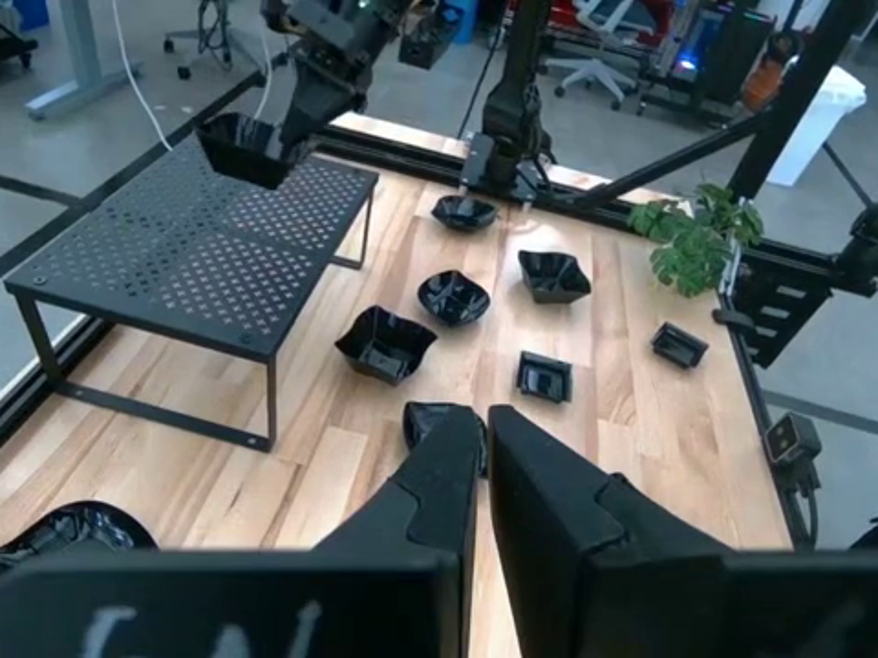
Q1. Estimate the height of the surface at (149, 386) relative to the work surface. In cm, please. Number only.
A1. 0

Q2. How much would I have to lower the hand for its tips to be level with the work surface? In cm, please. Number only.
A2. 38

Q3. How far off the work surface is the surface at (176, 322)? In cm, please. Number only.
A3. 13

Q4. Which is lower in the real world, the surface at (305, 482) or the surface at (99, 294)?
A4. surface at (305, 482)

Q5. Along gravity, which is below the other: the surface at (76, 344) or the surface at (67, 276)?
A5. surface at (76, 344)

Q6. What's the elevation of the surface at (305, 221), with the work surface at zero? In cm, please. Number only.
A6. 13

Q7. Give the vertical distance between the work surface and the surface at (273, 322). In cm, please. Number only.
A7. 14

